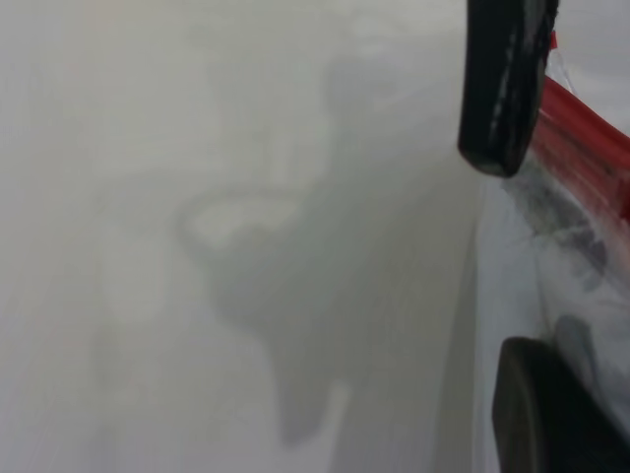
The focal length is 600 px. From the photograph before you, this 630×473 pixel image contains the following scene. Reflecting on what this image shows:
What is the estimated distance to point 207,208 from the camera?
1.098 ft

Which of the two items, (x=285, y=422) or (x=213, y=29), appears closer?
(x=285, y=422)

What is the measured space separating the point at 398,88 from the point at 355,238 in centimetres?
12.5

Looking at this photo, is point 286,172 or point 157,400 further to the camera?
point 286,172

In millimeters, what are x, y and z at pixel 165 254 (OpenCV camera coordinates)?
(-82, 6, 316)

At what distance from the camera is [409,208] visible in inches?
13.81

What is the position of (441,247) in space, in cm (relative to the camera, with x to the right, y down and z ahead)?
(6.7, 0.2, 33.9)

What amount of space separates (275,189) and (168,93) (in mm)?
98

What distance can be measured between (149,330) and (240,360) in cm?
4.7

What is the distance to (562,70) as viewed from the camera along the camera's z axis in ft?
1.451

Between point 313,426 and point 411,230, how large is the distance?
126 mm

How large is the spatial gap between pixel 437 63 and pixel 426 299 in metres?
0.185

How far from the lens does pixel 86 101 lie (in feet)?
1.203

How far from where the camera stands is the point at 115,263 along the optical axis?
310mm

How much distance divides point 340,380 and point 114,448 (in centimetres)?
10.4

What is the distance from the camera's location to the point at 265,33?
0.416 metres

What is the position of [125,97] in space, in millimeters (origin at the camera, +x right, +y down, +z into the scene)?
(-120, -90, 372)

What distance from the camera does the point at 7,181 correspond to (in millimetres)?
330

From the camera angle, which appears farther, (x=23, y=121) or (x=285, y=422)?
(x=23, y=121)

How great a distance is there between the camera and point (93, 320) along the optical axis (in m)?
0.293

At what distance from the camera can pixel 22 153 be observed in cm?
34.1
